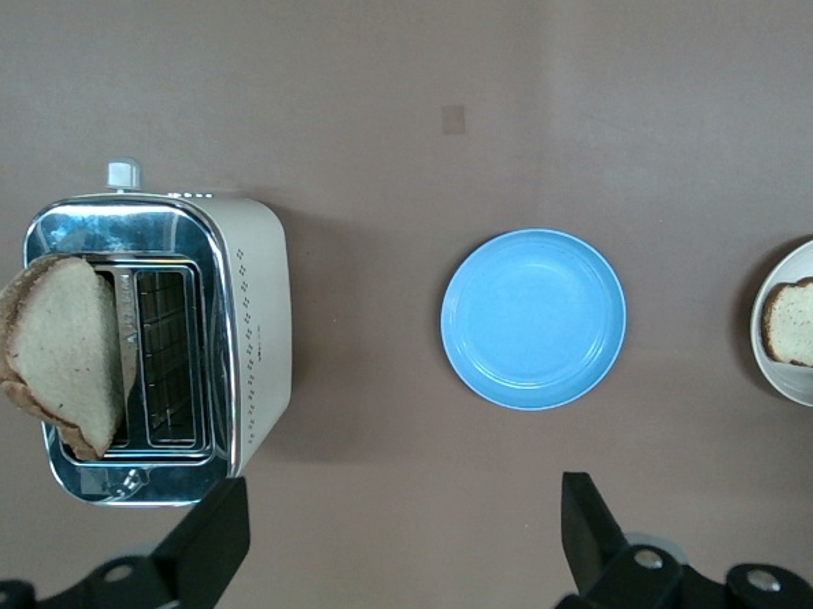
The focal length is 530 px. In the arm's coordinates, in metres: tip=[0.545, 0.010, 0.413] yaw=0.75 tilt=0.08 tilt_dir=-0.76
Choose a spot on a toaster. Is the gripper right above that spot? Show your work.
Toaster: pixel (193, 263)
Going straight down, the gripper lands at: (430, 277)
Offset right in the picture ≈ -0.171 m
Offset up in the picture ≈ 0.043 m
Picture right, in the arm's axes = (cos(yaw), sin(yaw)) = (cos(0.75), sin(0.75)) = (0.732, 0.682)
Picture up, in the arm's axes = (-sin(yaw), cos(yaw)) = (-0.682, 0.732)
Move = offset right × picture right + offset up × picture up = -0.171 × (0.732, 0.682) + 0.043 × (-0.682, 0.732) = (-0.154, -0.085) m
Target = tip + move = (0.545, 0.010) + (-0.154, -0.085) = (0.391, -0.075) m
Length of the move = √((-0.154)² + (-0.085)²) = 0.176 m
Lined up (within 0.02 m)? 0.176 ≥ 0.02, so no
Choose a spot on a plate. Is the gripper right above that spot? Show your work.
Plate: pixel (534, 311)
Going straight down, the gripper lands at: (430, 277)
Offset right in the picture ≈ 0.112 m
Offset up in the picture ≈ -0.039 m
Picture right, in the arm's axes = (cos(yaw), sin(yaw)) = (cos(0.75), sin(0.75)) = (0.732, 0.682)
Picture up, in the arm's axes = (-sin(yaw), cos(yaw)) = (-0.682, 0.732)
Move = offset right × picture right + offset up × picture up = 0.112 × (0.732, 0.682) + (-0.039) × (-0.682, 0.732) = (0.109, 0.048) m
Target = tip + move = (0.545, 0.010) + (0.109, 0.048) = (0.654, 0.058) m
Length of the move = √(0.109² + 0.048²) = 0.119 m
Lined up (within 0.02 m)? 0.119 ≥ 0.02, so no
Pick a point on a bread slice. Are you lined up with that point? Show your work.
Bread slice: pixel (59, 327)
Going straight down, the gripper lands at: (430, 277)
Offset right in the picture ≈ -0.250 m
Offset up in the picture ≈ 0.006 m (measured in the arm's xy plane; from this camera angle, the point appears below the landing spot)
Picture right, in the arm's axes = (cos(yaw), sin(yaw)) = (cos(0.75), sin(0.75)) = (0.732, 0.682)
Picture up, in the arm's axes = (-sin(yaw), cos(yaw)) = (-0.682, 0.732)
Move = offset right × picture right + offset up × picture up = -0.250 × (0.732, 0.682) + 0.006 × (-0.682, 0.732) = (-0.187, -0.166) m
Target = tip + move = (0.545, 0.010) + (-0.187, -0.166) = (0.358, -0.156) m
Length of the move = √((-0.187)² + (-0.166)²) = 0.250 m
Lined up (within 0.02 m)? 0.250 ≥ 0.02, so no
